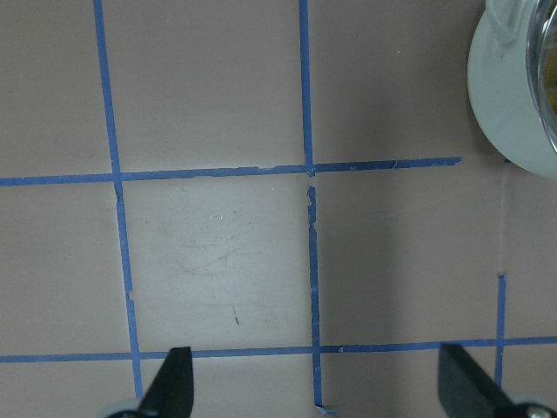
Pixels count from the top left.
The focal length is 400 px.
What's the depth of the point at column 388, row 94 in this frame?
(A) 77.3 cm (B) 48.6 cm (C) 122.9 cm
B
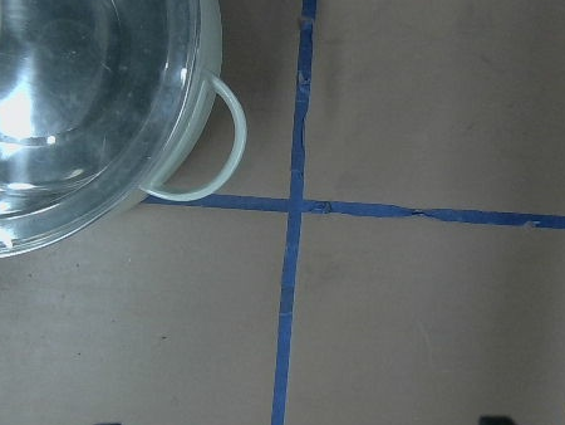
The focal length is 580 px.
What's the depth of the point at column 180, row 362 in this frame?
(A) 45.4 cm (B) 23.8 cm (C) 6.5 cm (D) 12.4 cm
A
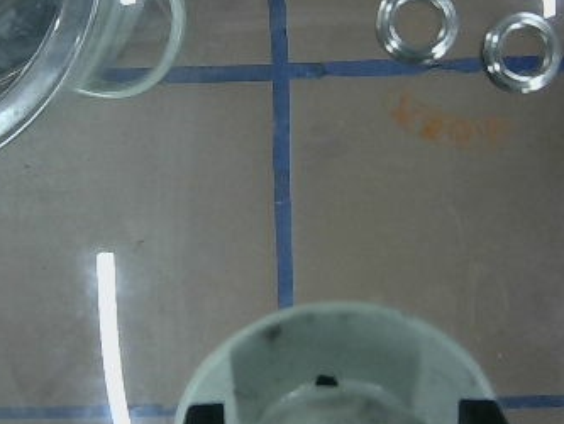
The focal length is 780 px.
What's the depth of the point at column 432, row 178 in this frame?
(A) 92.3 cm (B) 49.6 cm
B
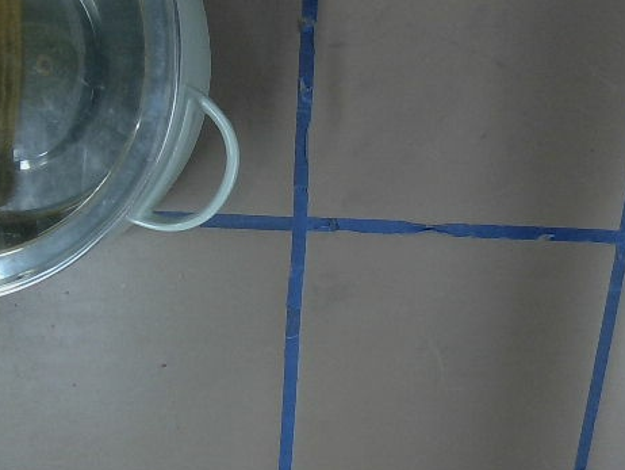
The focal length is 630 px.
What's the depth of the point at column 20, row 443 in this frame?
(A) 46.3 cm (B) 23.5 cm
A
